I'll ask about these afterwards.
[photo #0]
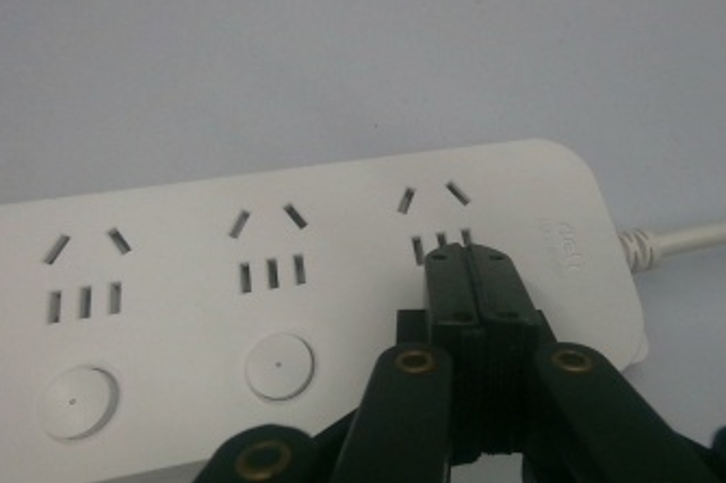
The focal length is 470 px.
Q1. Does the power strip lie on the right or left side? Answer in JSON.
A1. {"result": "left"}

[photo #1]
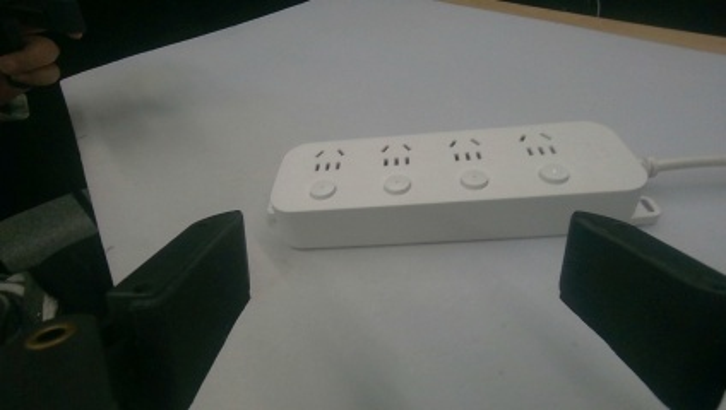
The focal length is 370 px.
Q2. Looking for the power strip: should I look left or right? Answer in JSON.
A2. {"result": "right"}

